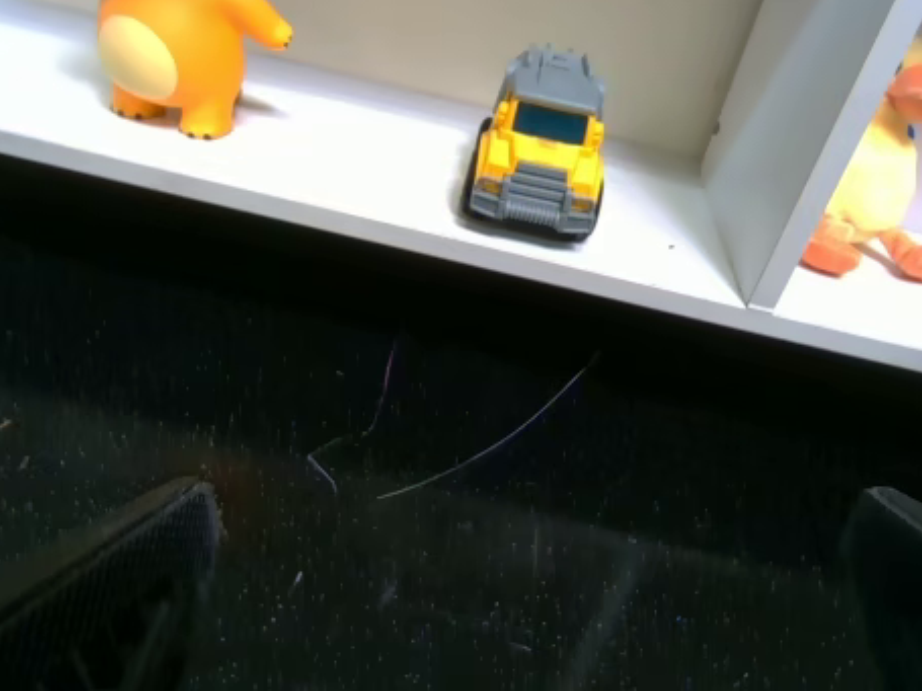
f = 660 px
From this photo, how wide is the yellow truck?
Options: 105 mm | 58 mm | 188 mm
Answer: 58 mm
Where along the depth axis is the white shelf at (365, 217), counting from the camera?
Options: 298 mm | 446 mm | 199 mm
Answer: 298 mm
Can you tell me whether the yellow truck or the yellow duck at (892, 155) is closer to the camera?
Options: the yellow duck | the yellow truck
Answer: the yellow truck
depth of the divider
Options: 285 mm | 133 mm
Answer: 285 mm
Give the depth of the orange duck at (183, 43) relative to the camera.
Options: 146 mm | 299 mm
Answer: 299 mm
